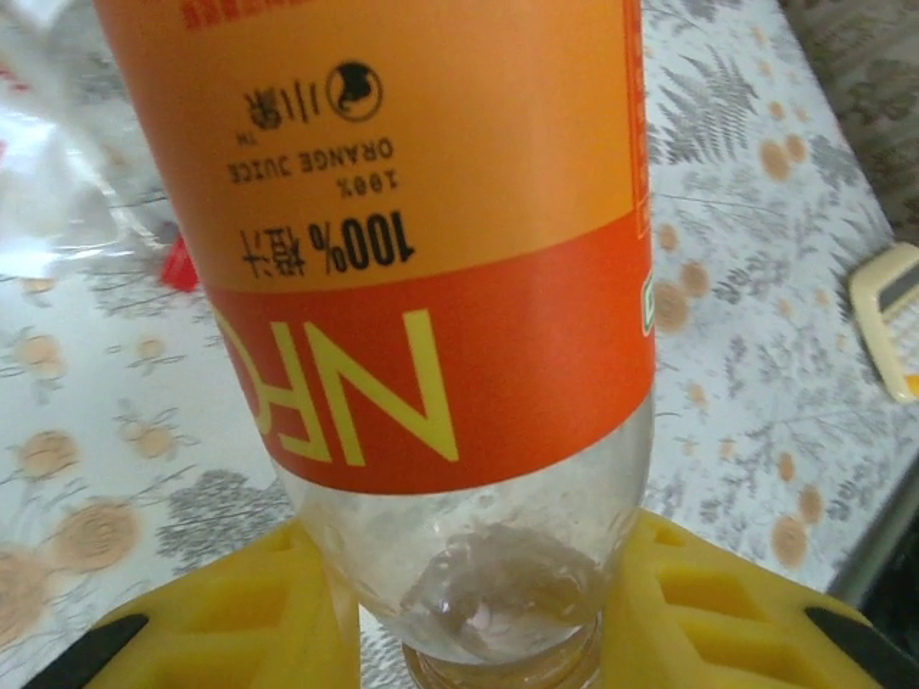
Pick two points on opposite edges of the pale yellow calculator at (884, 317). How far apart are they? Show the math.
Actual size ≈ 12.7 cm
Edge pixels: (884, 251), (884, 383)
Apparent size = 383 - 251 = 132 px
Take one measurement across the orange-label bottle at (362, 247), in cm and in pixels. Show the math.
Actual size ≈ 5.1 cm
Edge pixels: (190, 247), (648, 247)
Apparent size = 648 - 190 = 458 px
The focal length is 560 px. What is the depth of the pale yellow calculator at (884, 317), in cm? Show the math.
Depth = focal length * actual size / apparent size = 560 * 12.7 / 132 = 53.9 cm
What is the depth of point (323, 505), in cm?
6.8
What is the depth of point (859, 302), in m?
0.502
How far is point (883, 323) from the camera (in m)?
0.497
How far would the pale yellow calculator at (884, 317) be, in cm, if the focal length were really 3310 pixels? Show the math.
Depth = focal length * actual size / apparent size = 3310 * 12.7 / 132 = 318.5 cm
